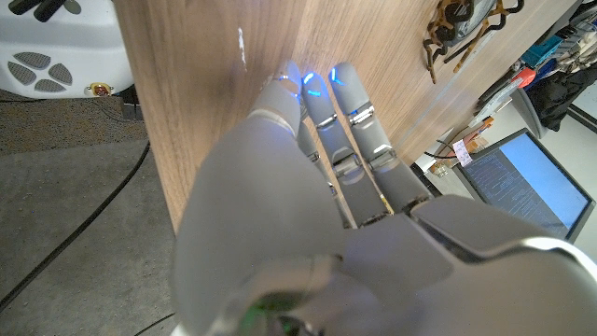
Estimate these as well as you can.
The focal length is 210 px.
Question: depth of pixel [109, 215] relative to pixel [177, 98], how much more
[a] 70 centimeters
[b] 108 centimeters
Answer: a

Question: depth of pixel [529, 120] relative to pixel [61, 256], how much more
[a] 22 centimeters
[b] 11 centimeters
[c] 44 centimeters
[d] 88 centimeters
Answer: c

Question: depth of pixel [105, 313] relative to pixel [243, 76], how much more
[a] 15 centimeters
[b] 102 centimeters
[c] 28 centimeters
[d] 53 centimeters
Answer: d

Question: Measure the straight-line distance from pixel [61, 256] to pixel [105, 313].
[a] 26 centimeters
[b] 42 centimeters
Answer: a

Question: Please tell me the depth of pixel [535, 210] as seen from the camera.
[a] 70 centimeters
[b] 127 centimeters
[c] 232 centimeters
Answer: a

